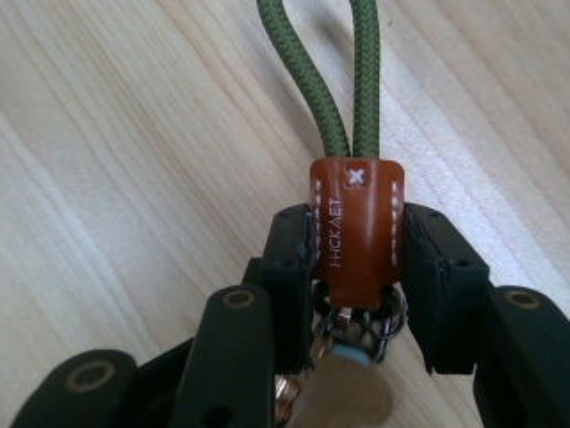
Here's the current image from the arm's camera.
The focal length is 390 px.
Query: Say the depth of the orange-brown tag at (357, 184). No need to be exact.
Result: 0.09m
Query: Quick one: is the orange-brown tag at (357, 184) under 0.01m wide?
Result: no
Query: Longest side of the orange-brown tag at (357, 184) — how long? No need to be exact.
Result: 0.04m
